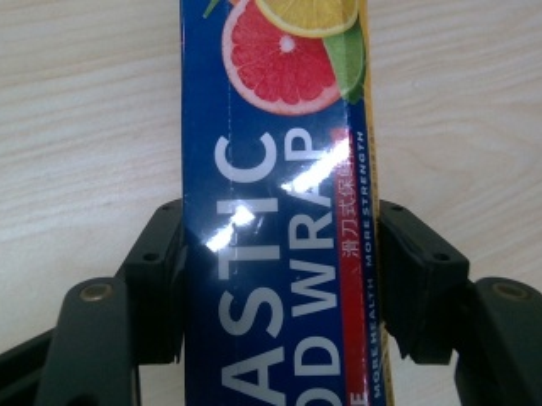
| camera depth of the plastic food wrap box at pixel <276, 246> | 80 mm |
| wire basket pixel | wire basket not found |
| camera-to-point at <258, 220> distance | 81 mm |
